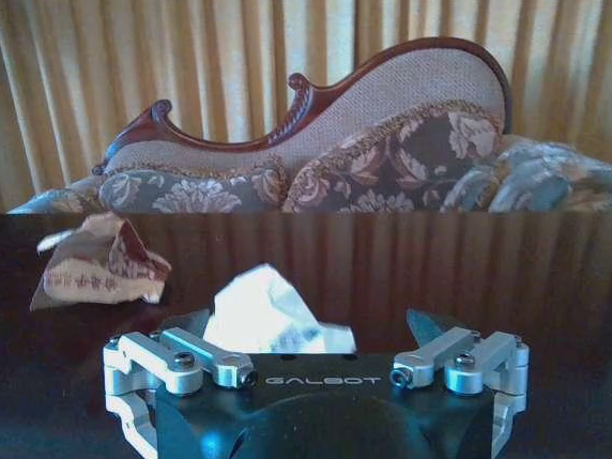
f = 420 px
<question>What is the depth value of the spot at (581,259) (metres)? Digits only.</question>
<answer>0.41</answer>
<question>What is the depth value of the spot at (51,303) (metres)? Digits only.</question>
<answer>0.34</answer>
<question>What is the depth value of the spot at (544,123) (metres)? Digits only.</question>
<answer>2.16</answer>
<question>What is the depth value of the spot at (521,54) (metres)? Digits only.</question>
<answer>2.06</answer>
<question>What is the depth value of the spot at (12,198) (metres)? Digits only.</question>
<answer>2.45</answer>
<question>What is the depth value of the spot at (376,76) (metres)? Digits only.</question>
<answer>1.59</answer>
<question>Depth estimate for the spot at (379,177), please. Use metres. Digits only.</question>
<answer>1.43</answer>
